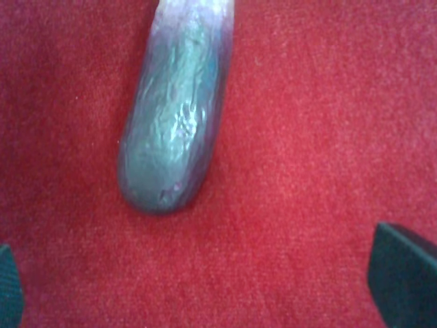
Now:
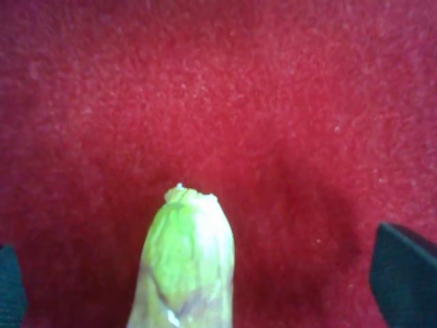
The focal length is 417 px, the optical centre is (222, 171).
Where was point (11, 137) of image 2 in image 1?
out of view
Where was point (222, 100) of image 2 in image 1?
out of view
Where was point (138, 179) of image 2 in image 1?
out of view
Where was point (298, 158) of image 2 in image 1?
out of view
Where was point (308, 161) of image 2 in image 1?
out of view
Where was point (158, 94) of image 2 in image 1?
out of view
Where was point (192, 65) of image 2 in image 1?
out of view
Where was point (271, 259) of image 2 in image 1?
out of view
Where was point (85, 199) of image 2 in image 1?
out of view
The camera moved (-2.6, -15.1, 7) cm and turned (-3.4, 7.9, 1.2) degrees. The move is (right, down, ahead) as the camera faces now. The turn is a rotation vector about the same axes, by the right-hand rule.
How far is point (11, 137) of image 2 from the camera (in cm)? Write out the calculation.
Same point in image 1: out of view, so can't triangulate
Depth by eye ≈ 13.0 cm
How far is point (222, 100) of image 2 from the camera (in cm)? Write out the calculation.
Same point in image 1: out of view, so can't triangulate
Depth by eye ≈ 13.2 cm
